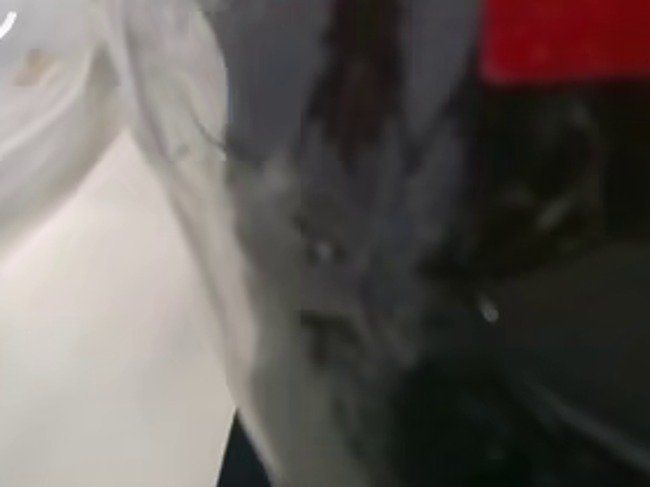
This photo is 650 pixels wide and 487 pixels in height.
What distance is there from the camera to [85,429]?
168 mm

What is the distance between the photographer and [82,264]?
7.72 inches

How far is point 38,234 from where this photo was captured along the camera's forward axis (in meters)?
0.203

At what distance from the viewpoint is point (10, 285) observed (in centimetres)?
19.5

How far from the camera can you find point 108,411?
17.0 centimetres

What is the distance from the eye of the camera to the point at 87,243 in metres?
0.200

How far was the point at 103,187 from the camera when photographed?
21.0 centimetres

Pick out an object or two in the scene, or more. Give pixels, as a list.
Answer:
- dark brown drink (639, 360)

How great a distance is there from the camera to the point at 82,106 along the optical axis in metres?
0.204
